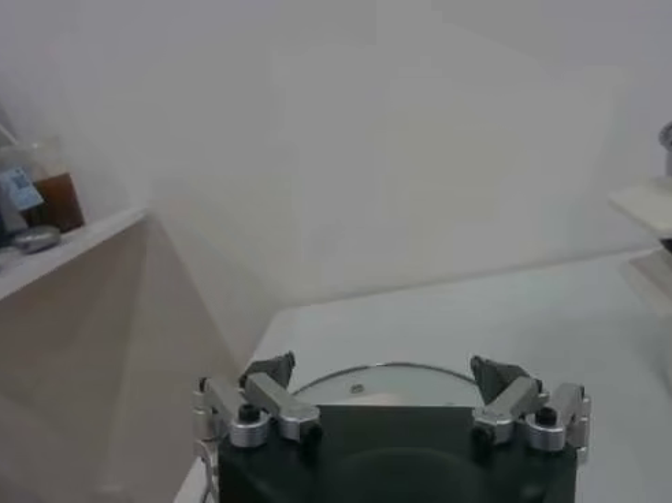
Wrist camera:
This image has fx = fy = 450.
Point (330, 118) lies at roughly 61.7 cm from the camera.
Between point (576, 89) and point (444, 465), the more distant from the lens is point (576, 89).
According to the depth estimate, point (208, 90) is 63.6 cm from the camera.
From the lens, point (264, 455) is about 13.9 cm away.
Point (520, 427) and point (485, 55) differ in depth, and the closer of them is point (520, 427).
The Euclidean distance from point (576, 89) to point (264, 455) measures 58.4 cm.
